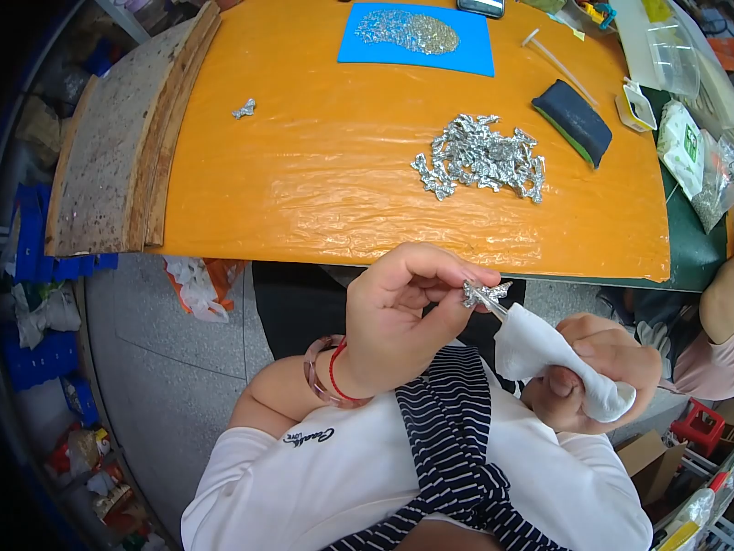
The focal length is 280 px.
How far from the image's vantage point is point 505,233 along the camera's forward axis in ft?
0.898

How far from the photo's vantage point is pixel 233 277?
0.820 m

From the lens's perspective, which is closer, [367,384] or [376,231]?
[367,384]

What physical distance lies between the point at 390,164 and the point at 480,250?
131mm

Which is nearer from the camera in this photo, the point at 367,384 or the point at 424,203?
the point at 367,384

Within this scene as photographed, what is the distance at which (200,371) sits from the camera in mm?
1129

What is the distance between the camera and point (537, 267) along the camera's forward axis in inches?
10.73

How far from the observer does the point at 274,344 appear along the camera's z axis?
0.494m

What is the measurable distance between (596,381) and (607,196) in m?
0.327

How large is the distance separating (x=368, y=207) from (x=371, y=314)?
15.9cm

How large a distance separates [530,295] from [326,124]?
103.4 centimetres

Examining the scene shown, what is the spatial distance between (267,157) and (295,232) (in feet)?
0.313

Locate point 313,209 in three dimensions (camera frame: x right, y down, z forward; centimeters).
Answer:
(-5.7, -6.8, 28.7)

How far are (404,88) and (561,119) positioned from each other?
19.6 cm

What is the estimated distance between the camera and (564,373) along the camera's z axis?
8.1 cm

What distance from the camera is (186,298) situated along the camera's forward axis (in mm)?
694

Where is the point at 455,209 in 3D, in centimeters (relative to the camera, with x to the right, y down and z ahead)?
(9.1, -6.9, 27.7)

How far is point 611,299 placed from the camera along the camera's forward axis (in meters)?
0.887

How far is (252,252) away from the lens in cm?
29.1

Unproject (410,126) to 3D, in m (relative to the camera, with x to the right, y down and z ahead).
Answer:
(0.044, -0.165, 0.278)
